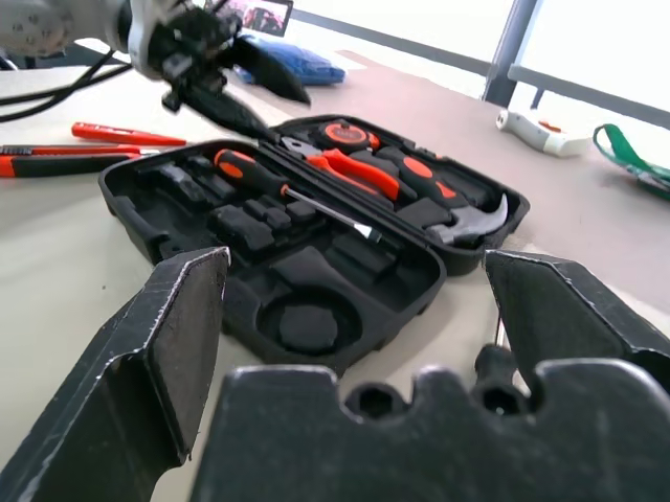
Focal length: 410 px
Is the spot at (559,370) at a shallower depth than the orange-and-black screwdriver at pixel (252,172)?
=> yes
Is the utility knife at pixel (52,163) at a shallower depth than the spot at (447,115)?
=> yes
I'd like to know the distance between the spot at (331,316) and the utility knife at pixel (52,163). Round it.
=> 27 centimetres
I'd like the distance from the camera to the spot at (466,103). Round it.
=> 72 centimetres
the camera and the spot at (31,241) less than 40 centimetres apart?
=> yes
